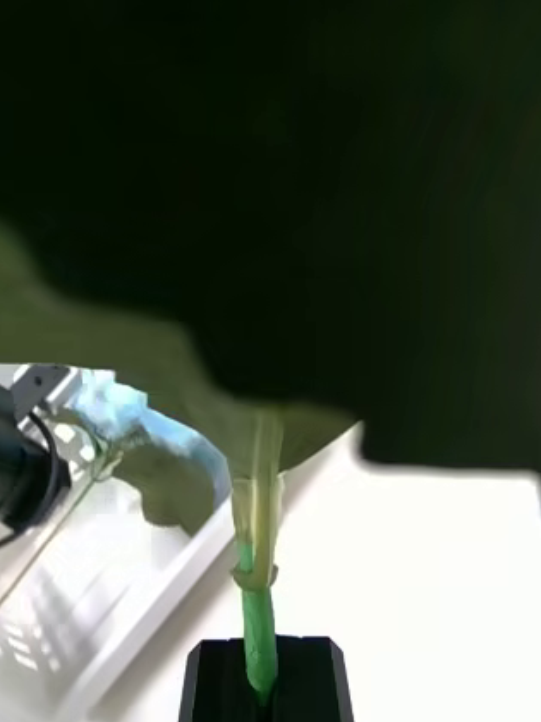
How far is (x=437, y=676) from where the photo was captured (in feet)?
1.39

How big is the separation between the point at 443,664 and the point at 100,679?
0.26m

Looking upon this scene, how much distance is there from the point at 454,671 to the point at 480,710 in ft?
0.09

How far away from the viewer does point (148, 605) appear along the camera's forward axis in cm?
53.8

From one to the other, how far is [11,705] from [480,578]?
0.35m

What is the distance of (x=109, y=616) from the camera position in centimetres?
60.0

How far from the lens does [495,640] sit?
0.42 meters

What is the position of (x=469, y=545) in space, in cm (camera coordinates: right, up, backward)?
(13.5, -12.5, -46.8)

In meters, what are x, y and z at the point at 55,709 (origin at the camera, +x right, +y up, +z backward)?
(-0.165, -0.267, -0.526)

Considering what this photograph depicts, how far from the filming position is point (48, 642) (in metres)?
0.62

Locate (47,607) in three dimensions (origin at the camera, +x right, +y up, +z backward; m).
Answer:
(-0.214, -0.236, -0.651)

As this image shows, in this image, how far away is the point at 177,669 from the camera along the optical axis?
1.753 ft

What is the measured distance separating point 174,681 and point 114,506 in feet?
0.71

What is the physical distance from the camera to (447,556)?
47.1cm

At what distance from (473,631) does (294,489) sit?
20.4 centimetres

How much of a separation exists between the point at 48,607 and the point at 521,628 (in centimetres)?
43.8

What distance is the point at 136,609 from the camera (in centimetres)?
58.8

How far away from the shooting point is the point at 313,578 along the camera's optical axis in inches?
20.50
